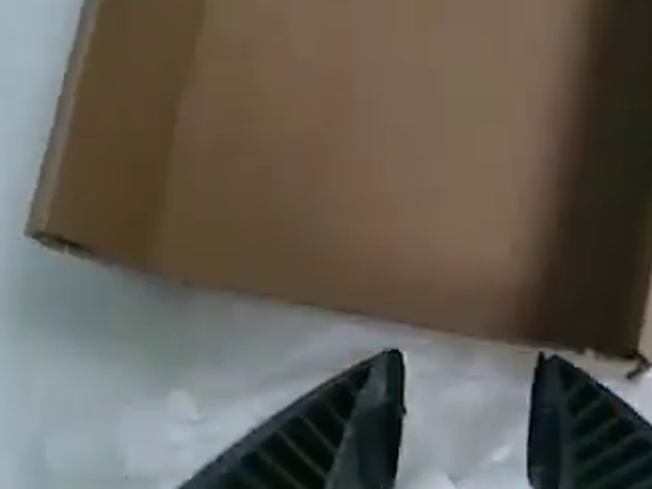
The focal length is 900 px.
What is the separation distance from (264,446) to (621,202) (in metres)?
0.185

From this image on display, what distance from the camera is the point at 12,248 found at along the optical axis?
0.296m

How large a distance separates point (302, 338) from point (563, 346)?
79 mm

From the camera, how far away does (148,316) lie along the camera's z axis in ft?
0.924

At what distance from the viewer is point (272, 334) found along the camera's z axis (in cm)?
27.5

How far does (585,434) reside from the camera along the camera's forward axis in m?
0.114

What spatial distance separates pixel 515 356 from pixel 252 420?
3.17 inches

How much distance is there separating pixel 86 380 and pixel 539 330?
5.35 inches

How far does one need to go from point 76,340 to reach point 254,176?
7.3 cm

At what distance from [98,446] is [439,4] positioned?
0.171 meters

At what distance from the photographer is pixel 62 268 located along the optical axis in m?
0.291

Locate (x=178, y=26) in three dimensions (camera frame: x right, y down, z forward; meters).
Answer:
(-0.045, -0.068, 0.298)

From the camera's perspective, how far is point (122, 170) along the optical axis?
10.93 inches

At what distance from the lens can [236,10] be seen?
30.7 cm

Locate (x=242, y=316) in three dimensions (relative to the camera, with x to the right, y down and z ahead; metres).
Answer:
(-0.025, 0.022, 0.279)

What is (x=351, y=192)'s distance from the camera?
0.936 feet

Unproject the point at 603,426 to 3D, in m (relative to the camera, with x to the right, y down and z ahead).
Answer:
(0.037, 0.024, 0.115)

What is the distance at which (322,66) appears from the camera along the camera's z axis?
297 mm
